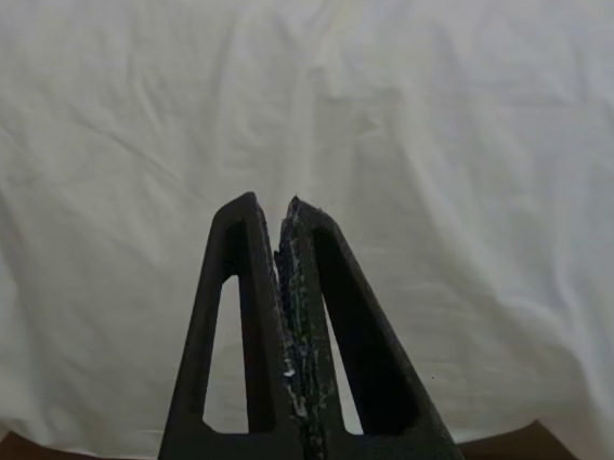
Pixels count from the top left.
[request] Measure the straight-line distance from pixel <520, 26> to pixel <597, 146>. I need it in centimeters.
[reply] 11.7 centimeters.
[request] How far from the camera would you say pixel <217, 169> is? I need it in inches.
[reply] 23.2 inches.
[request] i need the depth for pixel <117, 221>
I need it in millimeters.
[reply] 593 millimeters.
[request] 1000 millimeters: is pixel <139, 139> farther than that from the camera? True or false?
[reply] False.
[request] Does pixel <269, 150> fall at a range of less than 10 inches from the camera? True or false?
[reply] False.
